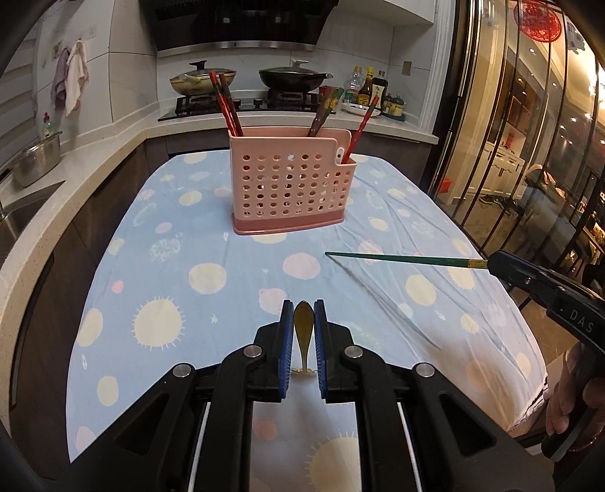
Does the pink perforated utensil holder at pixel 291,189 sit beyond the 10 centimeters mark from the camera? yes
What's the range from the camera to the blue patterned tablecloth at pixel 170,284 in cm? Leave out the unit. 25.1
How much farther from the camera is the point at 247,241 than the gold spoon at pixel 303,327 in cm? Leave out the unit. 20.3
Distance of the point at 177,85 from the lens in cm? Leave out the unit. 71.4
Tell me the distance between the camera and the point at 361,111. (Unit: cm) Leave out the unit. 91.8
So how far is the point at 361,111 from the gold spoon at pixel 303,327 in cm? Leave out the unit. 106.8
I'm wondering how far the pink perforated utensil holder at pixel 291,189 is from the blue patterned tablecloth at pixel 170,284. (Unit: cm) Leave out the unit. 20.2
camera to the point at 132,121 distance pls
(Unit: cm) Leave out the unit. 69.9
